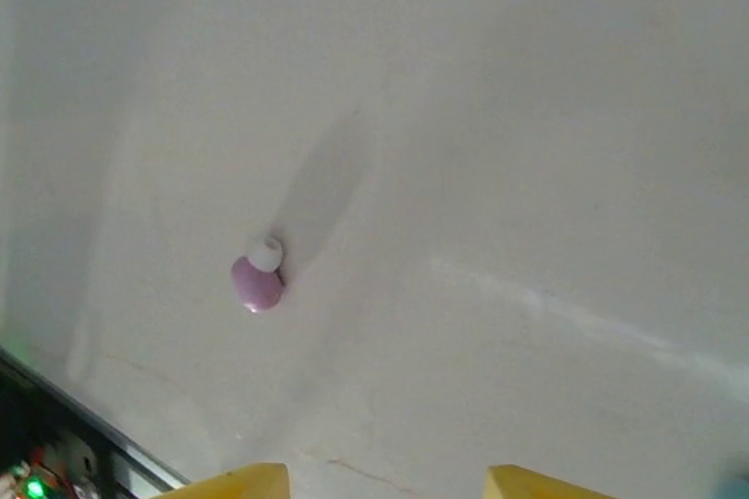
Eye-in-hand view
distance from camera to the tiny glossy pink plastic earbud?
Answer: 218 millimeters
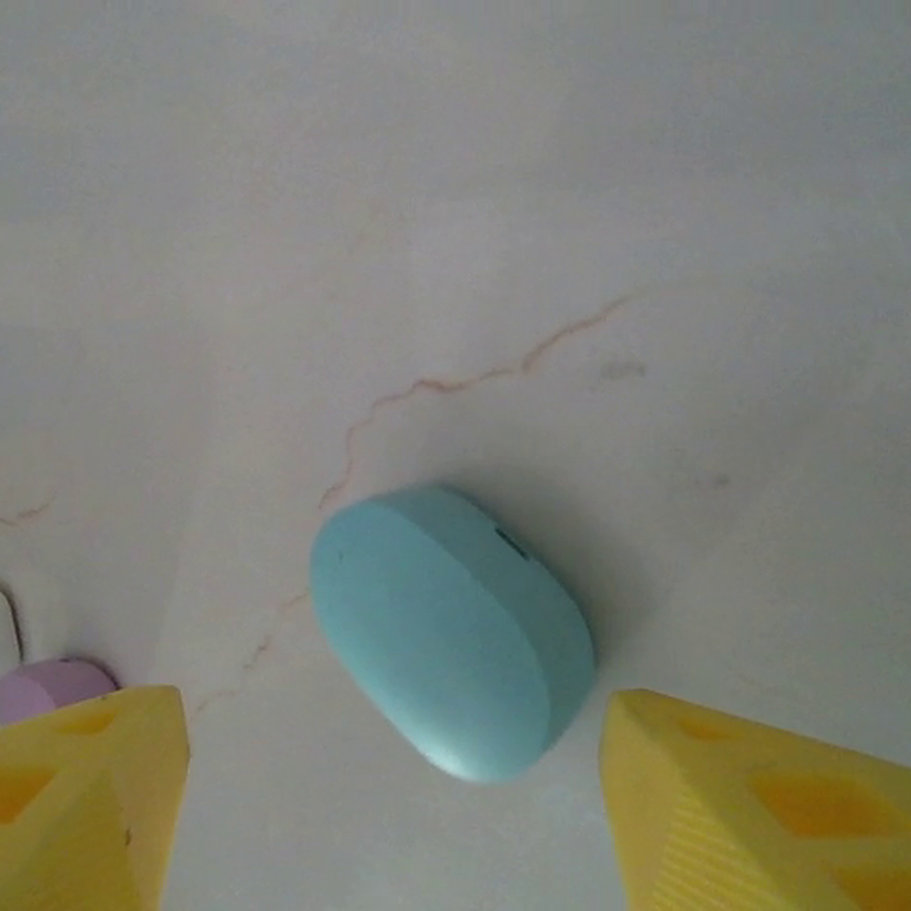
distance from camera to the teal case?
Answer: 131 millimeters
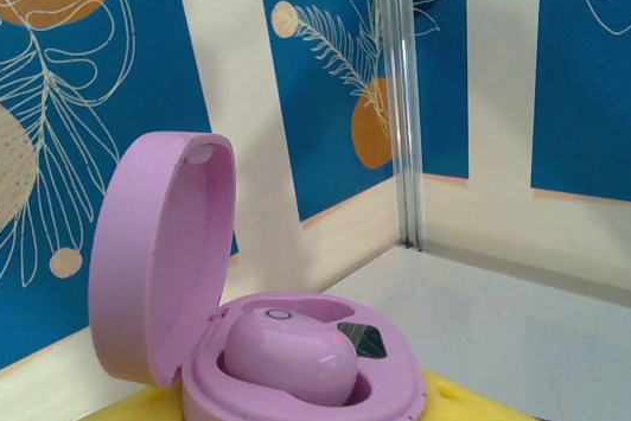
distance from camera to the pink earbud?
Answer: 68 millimeters
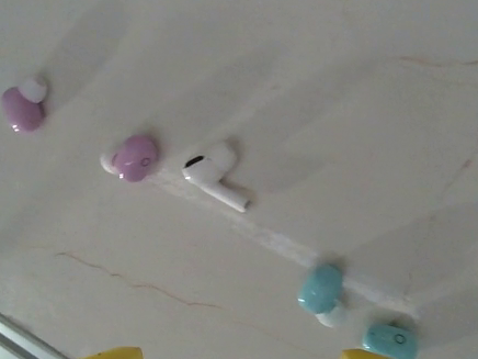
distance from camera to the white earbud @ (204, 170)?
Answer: 178 millimeters
